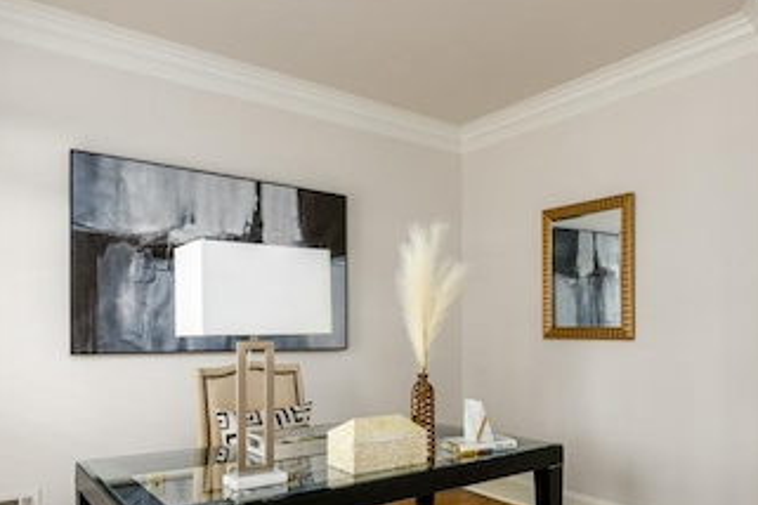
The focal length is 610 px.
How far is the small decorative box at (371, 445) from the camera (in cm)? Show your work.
Edges: (326, 449), (427, 439)
Physical span ~ 31.5 cm
Span in pixels = sqrt((427 - 326)**2 + (449 - 439)**2) = 101 px
Depth = focal length * physical span / span in pixels = 610 * 31.5 / 101 = 190.2 cm
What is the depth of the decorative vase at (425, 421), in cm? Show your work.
Edges: (426, 372), (426, 462)
Physical span ~ 32.0 cm
Span in pixels = 462 - 372 = 90 px
Depth = focal length * physical span / span in pixels = 610 * 32.0 / 90 = 216.9 cm
